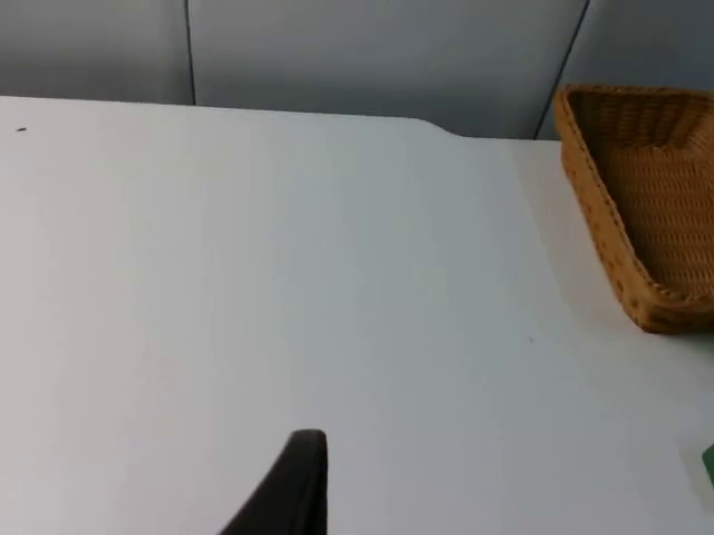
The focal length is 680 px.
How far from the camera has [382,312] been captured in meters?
0.580

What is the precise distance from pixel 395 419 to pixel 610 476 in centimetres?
16.1

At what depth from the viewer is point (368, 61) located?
0.768 metres

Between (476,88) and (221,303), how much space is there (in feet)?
1.351

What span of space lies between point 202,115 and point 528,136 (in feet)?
1.278

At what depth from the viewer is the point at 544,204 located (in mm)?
694

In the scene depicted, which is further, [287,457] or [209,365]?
[209,365]

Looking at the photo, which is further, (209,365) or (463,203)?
(463,203)

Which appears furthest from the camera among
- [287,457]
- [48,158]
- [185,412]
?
[48,158]

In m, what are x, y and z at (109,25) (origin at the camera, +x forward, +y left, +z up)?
(0.730, 0.265, 0.270)

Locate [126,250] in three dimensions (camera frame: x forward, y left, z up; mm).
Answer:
(597, 203, 26)

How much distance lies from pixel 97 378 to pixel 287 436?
14.9 cm

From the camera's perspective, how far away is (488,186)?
704mm

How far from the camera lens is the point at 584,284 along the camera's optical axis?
0.626 meters

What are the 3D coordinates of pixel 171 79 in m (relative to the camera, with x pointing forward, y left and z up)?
(0.782, 0.215, 0.228)

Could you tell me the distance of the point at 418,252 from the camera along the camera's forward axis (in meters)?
0.631

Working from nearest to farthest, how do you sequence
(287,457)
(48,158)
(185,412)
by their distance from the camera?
(287,457) → (185,412) → (48,158)

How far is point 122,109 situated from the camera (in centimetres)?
72.4

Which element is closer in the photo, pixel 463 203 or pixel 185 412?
pixel 185 412

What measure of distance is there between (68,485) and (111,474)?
0.088ft

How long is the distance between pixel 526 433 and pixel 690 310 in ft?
0.553

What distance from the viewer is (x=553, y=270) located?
0.634 meters

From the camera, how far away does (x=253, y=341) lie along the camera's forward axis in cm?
54.7
